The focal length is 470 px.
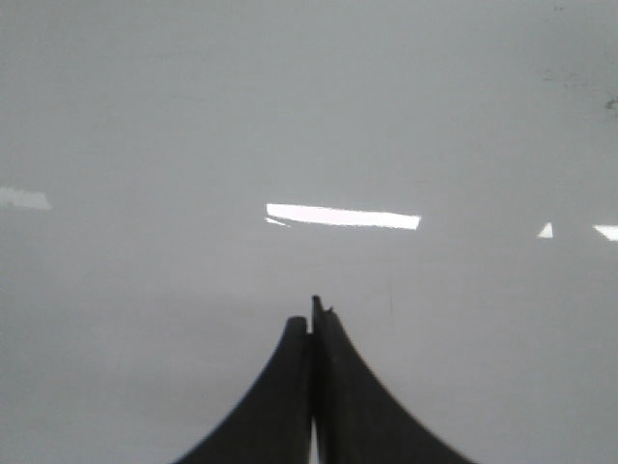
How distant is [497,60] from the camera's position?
379mm

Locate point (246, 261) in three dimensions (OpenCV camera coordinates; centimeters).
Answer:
(-4.5, 3.1, 36.4)

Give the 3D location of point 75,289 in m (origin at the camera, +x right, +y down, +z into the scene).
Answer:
(-0.173, 0.052, 0.361)

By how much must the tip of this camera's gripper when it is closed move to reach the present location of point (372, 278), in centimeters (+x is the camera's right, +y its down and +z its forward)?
(4.8, 1.2, 24.8)

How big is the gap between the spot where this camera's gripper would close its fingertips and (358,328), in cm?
25.2

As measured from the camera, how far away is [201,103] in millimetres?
374

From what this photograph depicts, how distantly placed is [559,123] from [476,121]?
6.5cm

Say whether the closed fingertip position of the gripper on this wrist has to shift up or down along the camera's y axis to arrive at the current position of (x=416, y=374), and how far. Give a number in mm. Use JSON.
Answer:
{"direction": "down", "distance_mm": 83}

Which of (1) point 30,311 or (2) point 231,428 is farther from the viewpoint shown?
(1) point 30,311

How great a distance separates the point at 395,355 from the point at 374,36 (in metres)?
0.25

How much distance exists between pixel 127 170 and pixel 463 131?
0.26 meters

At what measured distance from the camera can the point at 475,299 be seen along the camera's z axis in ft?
1.19

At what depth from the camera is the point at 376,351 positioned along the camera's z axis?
1.180 ft

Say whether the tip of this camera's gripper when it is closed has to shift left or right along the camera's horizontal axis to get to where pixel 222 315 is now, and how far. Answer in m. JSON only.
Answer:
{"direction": "left", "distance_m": 0.066}

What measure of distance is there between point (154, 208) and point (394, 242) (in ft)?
0.61

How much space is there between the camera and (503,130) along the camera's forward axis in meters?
0.38

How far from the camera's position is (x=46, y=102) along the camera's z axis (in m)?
0.37

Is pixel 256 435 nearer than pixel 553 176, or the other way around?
pixel 256 435

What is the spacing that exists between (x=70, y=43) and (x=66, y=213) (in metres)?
0.13

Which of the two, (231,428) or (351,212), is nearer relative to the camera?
(231,428)

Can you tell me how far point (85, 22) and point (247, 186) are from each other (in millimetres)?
182

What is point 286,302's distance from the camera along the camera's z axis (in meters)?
0.36

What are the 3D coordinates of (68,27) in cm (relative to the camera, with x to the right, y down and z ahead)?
(-18.7, -15.2, 37.8)

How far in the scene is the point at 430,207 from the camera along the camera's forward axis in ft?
1.21

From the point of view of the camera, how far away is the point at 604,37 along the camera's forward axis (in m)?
0.38
